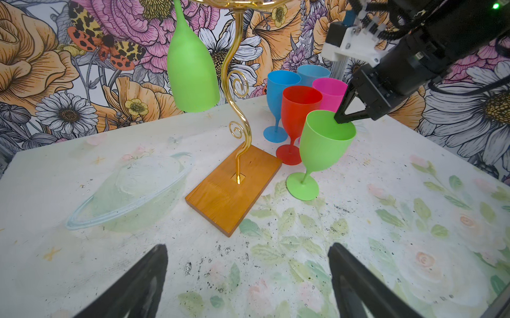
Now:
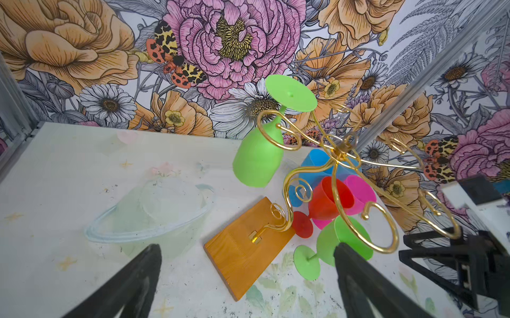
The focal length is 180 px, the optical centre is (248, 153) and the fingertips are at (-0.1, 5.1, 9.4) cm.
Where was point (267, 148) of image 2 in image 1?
[186, 51]
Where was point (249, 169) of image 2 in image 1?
[180, 85]
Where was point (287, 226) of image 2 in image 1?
[250, 138]
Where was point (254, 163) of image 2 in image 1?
[181, 74]
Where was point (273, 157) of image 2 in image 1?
[198, 61]
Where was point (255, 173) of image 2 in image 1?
[191, 90]
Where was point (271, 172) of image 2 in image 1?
[209, 85]
